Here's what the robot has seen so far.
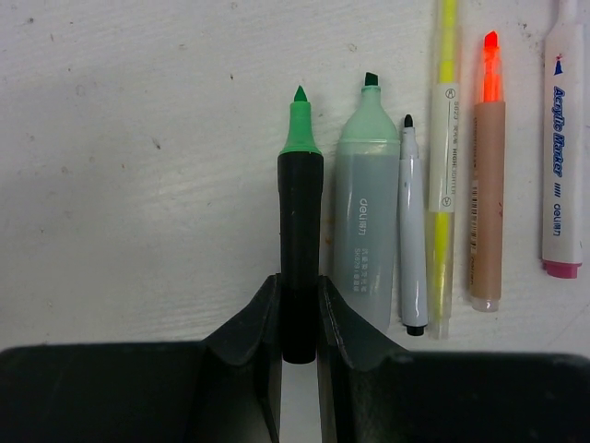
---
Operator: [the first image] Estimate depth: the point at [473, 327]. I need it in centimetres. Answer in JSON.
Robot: {"answer_cm": 15.1}
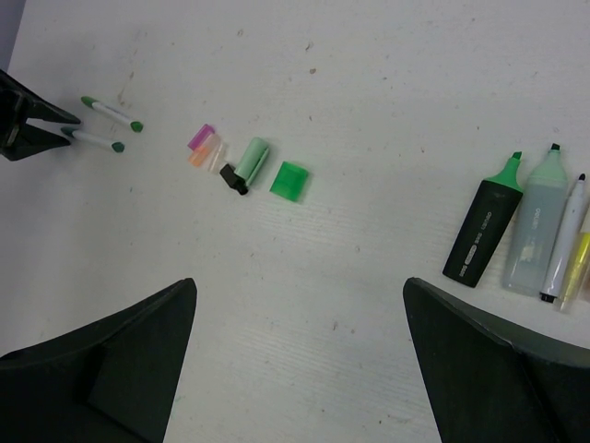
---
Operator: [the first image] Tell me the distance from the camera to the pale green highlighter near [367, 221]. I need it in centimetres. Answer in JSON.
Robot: {"answer_cm": 13.8}
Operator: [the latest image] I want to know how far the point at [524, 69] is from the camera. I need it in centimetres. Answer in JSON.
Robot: {"answer_cm": 26.4}
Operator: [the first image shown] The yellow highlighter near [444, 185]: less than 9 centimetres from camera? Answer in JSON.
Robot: {"answer": false}
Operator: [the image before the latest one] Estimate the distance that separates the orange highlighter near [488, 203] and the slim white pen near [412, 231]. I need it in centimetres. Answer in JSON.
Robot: {"answer_cm": 3.1}
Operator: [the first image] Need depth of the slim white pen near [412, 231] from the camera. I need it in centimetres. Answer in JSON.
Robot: {"answer_cm": 13.8}
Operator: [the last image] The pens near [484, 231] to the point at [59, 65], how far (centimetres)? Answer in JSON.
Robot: {"answer_cm": 60.9}
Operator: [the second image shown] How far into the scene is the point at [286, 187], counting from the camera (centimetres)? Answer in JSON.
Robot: {"answer_cm": 31.9}
